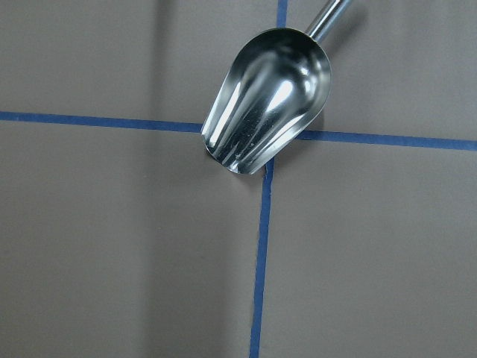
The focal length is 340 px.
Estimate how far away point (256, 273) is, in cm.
36.2
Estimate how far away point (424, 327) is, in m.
0.344
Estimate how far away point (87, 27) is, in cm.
38.6
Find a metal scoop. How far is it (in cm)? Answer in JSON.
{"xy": [273, 91], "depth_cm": 33.9}
